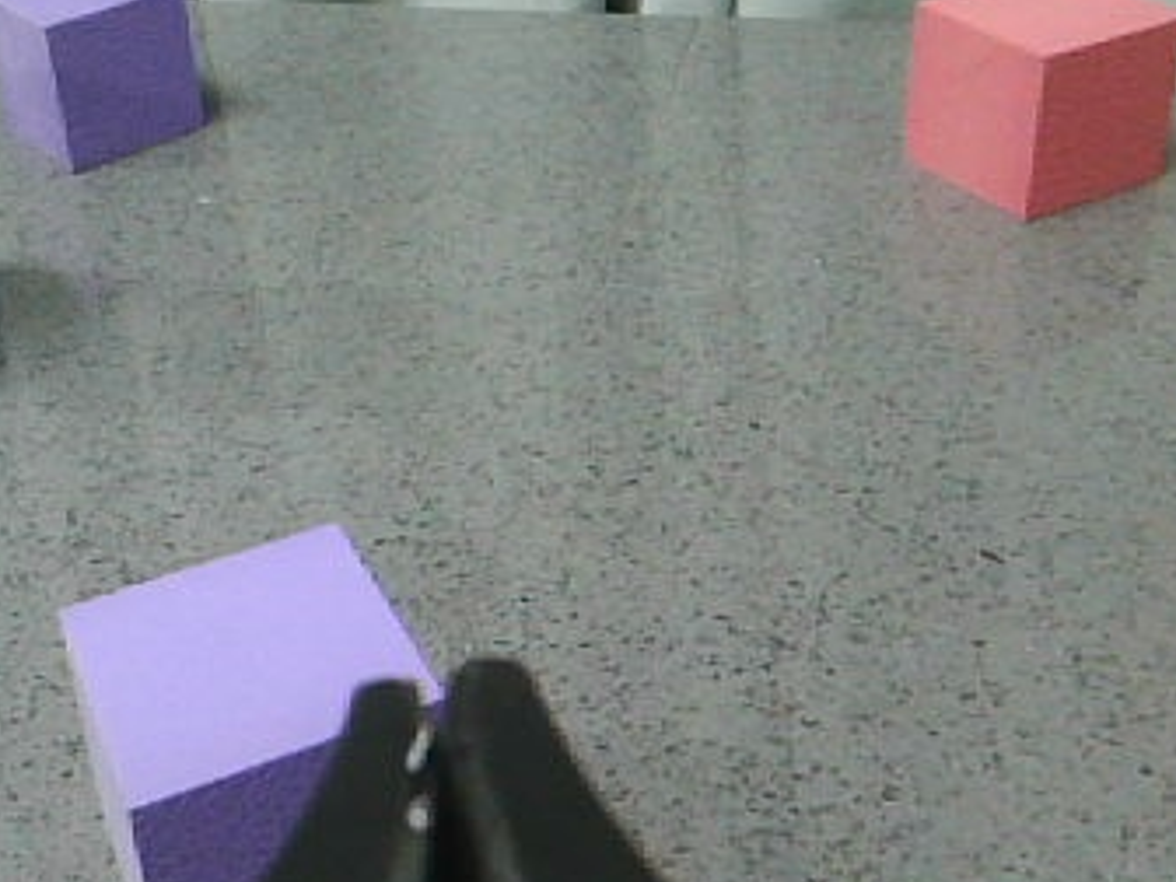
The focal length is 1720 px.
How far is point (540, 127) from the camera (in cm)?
66.9
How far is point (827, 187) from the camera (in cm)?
61.0
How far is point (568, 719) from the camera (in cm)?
39.7
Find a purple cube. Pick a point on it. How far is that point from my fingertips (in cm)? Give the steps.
Where the fingertips would meet: pixel (470, 803), depth ≈ 11.7 cm
Purple cube: pixel (92, 40), depth ≈ 64.5 cm
Ahead = object depth - fingertip depth = 64.5 - 11.7 = 52.8 cm
Right of the fingertips ≈ -12.8 cm
Down from the fingertips ≈ -14.1 cm
Total distance = √(ahead² + right² + down²) = √(52.8² + (-12.8)² + (-14.1)²) = 56.1 cm
